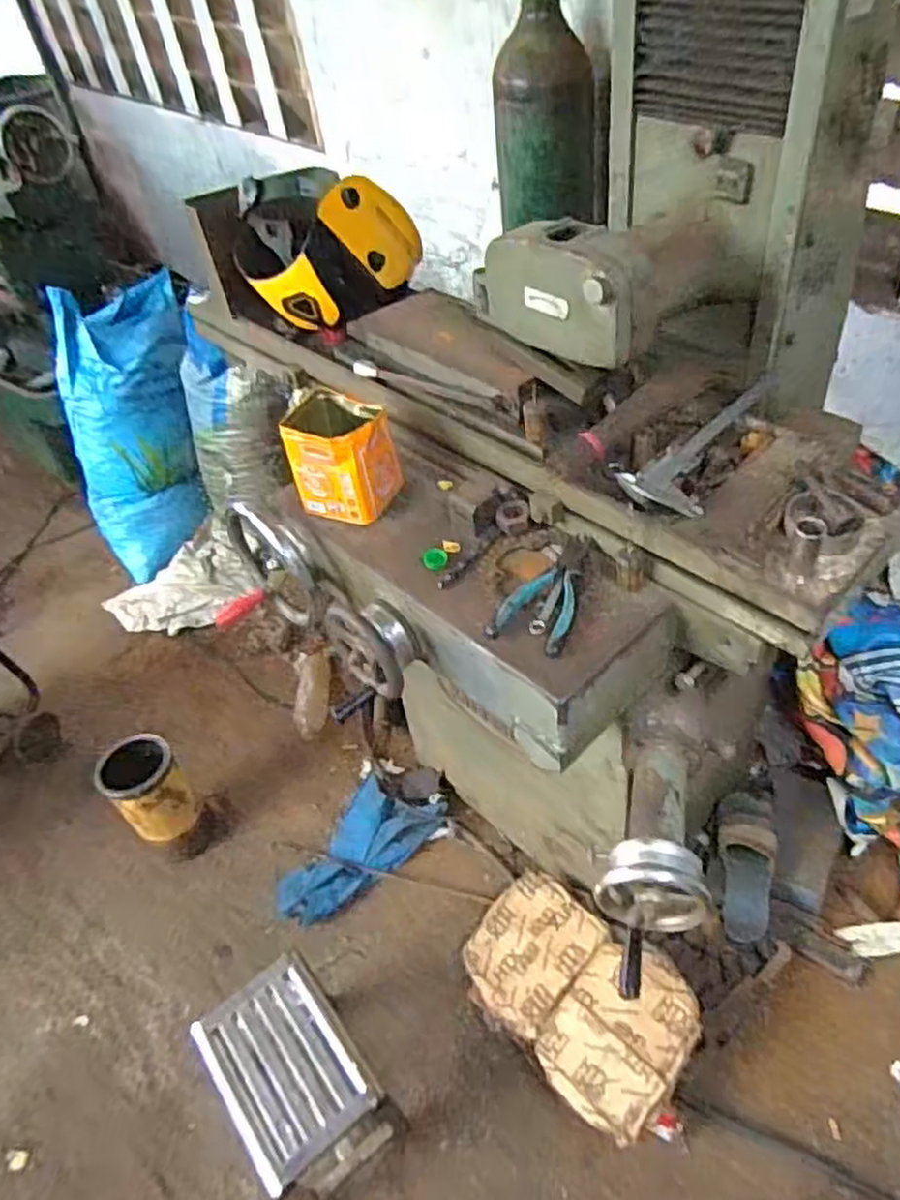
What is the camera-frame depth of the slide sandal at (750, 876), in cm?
150.0
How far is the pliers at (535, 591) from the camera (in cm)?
95.0
